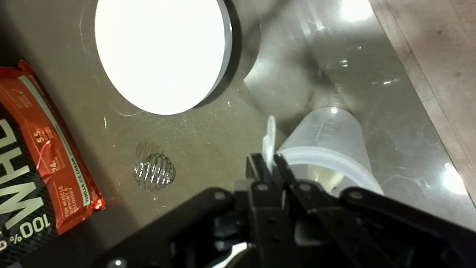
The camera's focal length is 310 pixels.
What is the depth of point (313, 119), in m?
0.310
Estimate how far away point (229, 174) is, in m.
0.436
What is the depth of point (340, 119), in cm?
31.0
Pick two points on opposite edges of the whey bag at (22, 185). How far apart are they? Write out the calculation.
Physical size ≈ 30.9 cm
Endpoints: (22, 62), (22, 256)
Apparent size = 256 − 62 = 194 px
